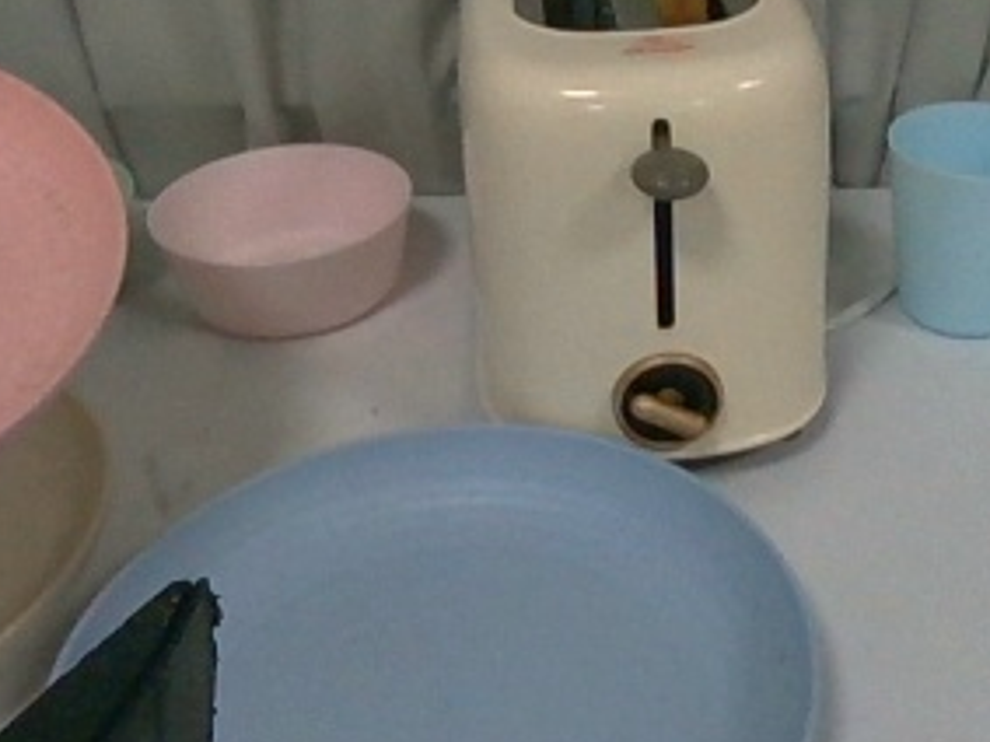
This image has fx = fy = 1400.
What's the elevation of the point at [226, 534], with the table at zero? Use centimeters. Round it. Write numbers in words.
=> two centimetres
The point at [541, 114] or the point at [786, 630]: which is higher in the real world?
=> the point at [541, 114]
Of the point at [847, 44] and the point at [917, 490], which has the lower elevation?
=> the point at [917, 490]
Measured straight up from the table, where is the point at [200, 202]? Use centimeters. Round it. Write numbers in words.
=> three centimetres
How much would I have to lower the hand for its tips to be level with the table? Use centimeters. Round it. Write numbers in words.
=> twenty-six centimetres
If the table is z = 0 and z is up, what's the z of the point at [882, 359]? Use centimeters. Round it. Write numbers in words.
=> zero centimetres
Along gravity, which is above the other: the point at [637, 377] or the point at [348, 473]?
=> the point at [637, 377]
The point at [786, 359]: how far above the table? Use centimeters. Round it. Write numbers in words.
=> five centimetres
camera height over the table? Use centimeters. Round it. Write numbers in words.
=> thirty-four centimetres
